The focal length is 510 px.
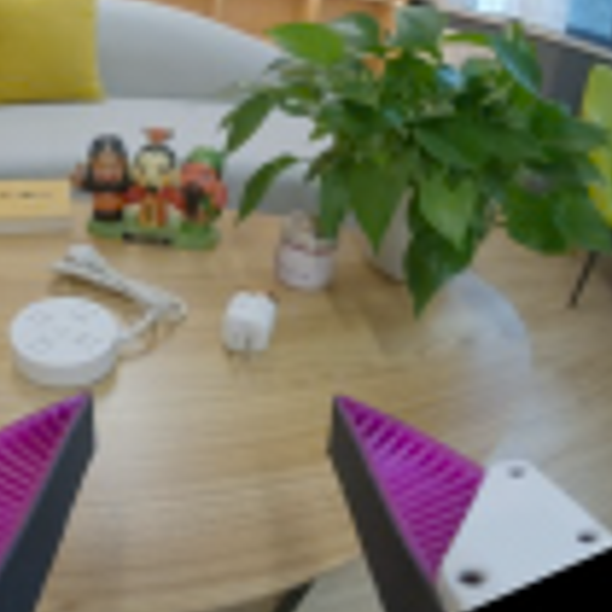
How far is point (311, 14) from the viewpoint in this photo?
257.1cm

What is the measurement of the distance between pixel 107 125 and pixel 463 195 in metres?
1.004

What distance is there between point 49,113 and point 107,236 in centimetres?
77.8

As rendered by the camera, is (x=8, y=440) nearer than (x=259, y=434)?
Yes

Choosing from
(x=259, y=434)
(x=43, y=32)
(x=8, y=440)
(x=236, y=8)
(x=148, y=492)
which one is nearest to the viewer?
(x=8, y=440)

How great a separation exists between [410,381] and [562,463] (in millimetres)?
788

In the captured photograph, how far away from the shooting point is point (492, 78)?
0.482m

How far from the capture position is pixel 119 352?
1.479 ft

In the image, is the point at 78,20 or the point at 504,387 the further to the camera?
the point at 78,20

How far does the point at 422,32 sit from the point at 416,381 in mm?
373

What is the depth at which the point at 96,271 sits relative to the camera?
1.692 ft

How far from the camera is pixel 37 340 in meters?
0.400

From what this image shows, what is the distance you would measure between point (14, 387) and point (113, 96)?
1.232m

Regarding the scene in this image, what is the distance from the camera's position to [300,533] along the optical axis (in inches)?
13.56

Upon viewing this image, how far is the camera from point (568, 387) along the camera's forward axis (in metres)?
1.250

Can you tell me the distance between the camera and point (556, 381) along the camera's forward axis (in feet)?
4.163

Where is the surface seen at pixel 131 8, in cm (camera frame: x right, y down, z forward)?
(-52.6, -91.8, 132.5)

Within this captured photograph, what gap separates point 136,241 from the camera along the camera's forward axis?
2.032ft

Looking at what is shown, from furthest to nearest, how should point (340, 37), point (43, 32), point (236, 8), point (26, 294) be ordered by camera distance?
point (236, 8), point (43, 32), point (26, 294), point (340, 37)

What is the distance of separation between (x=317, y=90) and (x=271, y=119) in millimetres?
861

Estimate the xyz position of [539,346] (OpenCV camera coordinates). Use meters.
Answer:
(0.692, 0.147, 1.395)

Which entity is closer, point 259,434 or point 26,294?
point 259,434

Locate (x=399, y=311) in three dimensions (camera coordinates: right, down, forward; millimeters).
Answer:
(111, 9, 601)
